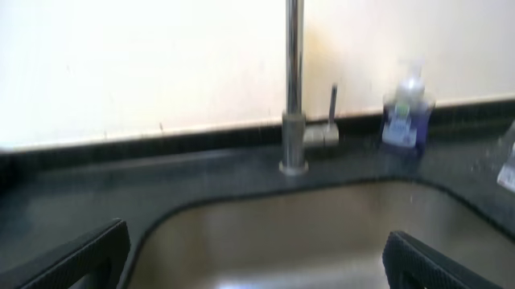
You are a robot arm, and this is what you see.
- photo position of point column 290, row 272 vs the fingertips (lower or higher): lower
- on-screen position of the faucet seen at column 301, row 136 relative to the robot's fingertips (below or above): above
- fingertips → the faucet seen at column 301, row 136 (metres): 0.33
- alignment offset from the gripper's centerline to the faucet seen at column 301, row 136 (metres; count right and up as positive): [0.06, -0.11]
